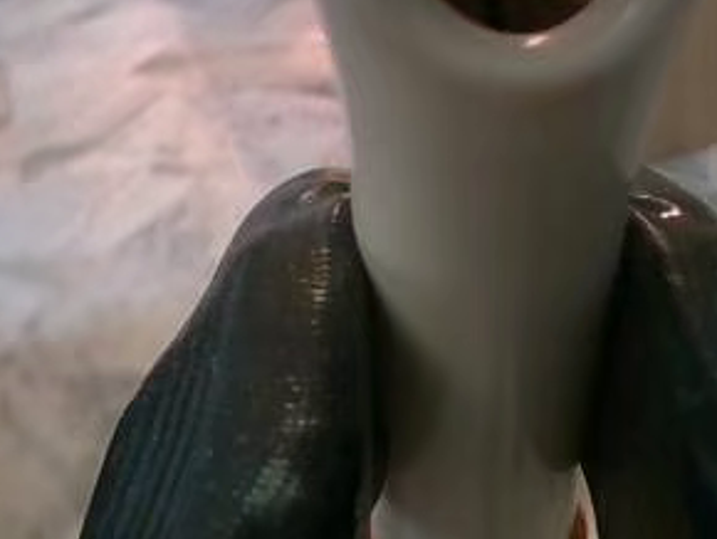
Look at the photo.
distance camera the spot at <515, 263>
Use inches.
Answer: Around 2.8 in.
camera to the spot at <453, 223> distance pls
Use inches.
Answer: Around 2.7 in.
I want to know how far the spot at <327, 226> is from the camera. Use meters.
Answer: Around 0.078 m.
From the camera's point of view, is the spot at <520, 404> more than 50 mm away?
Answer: Yes.
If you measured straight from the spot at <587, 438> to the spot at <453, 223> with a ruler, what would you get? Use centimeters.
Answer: Around 2.8 cm.
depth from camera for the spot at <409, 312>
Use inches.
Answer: Around 3.0 in.
